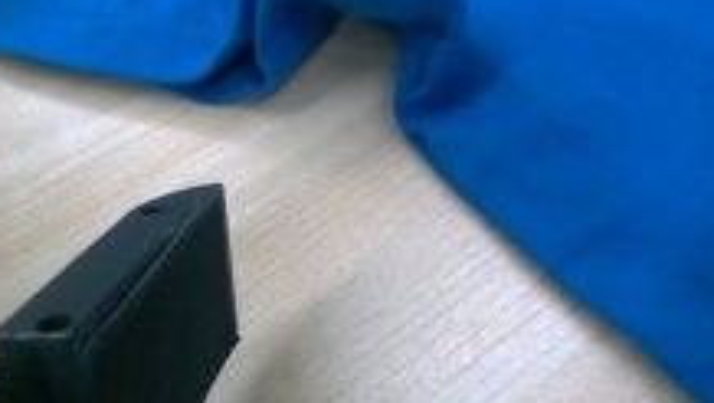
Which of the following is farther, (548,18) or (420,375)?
(548,18)

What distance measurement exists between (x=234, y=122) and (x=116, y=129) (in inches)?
0.93

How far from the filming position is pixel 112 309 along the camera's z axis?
70 millimetres

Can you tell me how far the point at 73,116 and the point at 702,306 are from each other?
12.2cm

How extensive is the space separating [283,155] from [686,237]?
0.07 metres

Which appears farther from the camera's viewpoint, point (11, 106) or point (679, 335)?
point (11, 106)

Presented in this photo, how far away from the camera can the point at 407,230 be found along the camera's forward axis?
120mm

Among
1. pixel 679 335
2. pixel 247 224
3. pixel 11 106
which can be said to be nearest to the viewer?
pixel 679 335

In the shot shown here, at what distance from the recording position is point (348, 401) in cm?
10.8

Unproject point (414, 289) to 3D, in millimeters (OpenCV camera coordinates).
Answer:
(10, 14, 115)

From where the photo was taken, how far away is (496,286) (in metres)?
0.11

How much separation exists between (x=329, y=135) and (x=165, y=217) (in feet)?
0.17

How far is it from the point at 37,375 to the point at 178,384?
0.02 m

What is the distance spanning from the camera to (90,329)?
6.6 cm

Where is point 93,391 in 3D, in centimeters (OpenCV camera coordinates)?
(-2.2, 1.6, 6.5)

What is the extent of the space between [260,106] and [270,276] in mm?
37

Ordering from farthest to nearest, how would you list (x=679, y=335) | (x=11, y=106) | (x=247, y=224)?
(x=11, y=106) > (x=247, y=224) > (x=679, y=335)

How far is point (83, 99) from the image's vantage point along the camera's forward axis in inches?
5.92

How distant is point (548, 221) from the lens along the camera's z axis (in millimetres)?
113

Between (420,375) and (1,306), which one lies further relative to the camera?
(1,306)

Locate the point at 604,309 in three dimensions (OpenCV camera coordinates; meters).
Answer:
(0.037, 0.016, 0.104)

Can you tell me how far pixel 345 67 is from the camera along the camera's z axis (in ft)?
0.47

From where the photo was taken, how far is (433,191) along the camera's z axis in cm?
12.3
